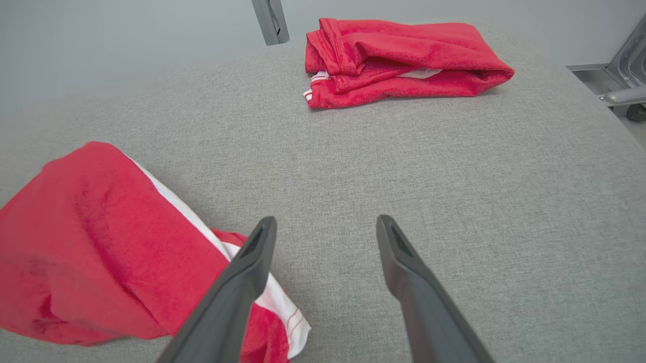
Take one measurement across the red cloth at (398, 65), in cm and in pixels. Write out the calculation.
True size ≈ 21.6 cm
Endpoints: (305, 62), (512, 69)
Size in pixels = √((512 - 305)² + (69 - 62)²) = 207 px
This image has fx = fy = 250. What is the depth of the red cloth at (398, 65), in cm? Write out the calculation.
Depth = focal length · true size / size in pixels = 250 · 21.6 / 207 = 26.1 cm
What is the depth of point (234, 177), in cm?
23.5
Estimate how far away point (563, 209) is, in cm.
18.6
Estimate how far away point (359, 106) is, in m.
0.265
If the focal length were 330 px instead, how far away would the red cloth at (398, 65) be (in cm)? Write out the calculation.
Depth = focal length · true size / size in pixels = 330 · 21.6 / 207 = 34.4 cm
